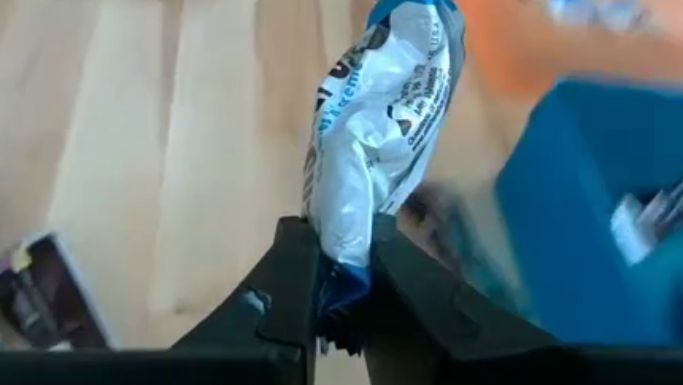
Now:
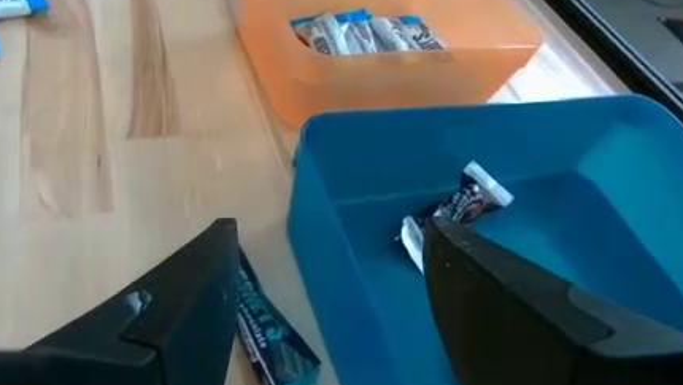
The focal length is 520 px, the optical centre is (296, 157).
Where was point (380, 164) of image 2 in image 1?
[601, 144]
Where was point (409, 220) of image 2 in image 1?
[621, 205]
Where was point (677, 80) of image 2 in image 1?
out of view
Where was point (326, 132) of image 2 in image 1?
[573, 98]
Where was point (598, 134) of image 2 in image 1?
out of view
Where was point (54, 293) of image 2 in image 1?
[286, 205]
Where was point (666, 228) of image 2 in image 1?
out of view
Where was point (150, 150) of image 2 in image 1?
hidden
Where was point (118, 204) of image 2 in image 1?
hidden
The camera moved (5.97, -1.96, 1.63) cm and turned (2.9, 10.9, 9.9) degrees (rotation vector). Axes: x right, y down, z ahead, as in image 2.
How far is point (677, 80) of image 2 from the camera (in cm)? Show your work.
Same point in image 1: out of view, so can't triangulate
Depth ≈ 231.3 cm
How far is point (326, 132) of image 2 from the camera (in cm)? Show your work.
Same point in image 1: (573, 98)
Lens distortion: small
Corrected for the turn = (573, 98) rotated by (-2.9, -10.9, -9.9) degrees = (445, 93)
Parallax in x = 445 - 326 = 119 px
Pixels from centre = 445 - 296 = 149 px
Depth = (focal length × move right - pixels from centre × move ahead) / parallax = (520 × 5.97 - 149 × 1.63) / 119 = (3104.4 - 242.87) / 119 = 2861.53 / 119 = 24.0 cm
